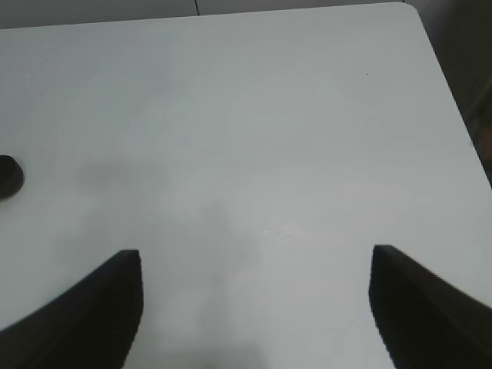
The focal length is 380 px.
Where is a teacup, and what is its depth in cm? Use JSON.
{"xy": [9, 177], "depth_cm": 40.6}
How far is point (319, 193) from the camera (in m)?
0.412
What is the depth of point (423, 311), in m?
0.088
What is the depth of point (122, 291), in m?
0.104
